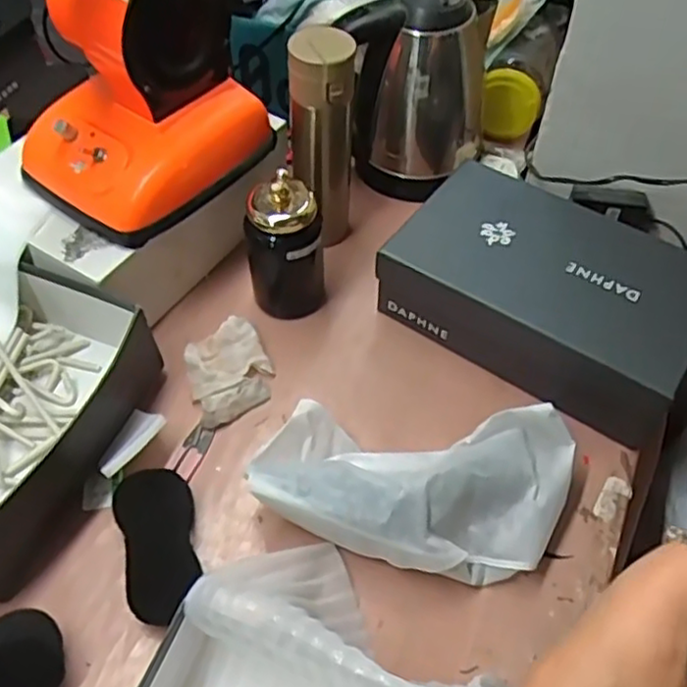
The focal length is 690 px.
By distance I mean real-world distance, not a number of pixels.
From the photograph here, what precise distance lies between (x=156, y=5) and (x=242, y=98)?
133mm

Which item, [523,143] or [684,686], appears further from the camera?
[523,143]

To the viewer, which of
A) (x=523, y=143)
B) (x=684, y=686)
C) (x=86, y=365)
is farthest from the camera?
(x=523, y=143)

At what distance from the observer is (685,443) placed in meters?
0.81

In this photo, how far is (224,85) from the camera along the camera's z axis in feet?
2.27

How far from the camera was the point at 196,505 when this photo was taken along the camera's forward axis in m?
0.62

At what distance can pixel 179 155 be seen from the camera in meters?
0.66

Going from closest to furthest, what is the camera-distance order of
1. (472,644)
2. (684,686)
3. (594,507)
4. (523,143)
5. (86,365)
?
(684,686)
(472,644)
(594,507)
(86,365)
(523,143)

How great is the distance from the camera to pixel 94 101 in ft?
2.20

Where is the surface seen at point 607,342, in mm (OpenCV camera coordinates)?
(234, -1, 616)

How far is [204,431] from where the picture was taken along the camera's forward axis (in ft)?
2.21

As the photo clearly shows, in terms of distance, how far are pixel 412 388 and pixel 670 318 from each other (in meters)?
0.25

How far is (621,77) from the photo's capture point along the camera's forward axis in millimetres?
743

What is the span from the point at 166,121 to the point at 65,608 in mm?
441

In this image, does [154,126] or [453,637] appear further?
[154,126]

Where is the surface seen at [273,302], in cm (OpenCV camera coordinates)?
(-7.5, -4.3, 73.6)

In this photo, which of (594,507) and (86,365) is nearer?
(594,507)

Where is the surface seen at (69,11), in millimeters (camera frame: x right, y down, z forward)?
(-244, -295, 615)

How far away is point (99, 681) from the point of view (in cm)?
53.8

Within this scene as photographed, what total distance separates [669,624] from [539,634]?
258 mm

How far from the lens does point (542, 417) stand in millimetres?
605

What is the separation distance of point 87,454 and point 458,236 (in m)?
0.41

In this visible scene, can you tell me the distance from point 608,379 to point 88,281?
18.91 inches
